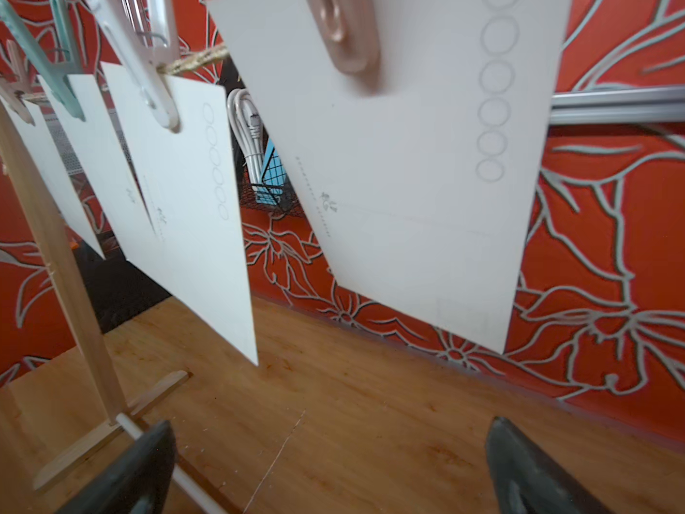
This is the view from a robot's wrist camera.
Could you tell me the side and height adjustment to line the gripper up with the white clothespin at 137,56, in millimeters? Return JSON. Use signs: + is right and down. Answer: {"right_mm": -79, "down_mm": -94}
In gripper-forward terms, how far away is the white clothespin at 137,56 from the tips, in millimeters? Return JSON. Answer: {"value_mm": 85}
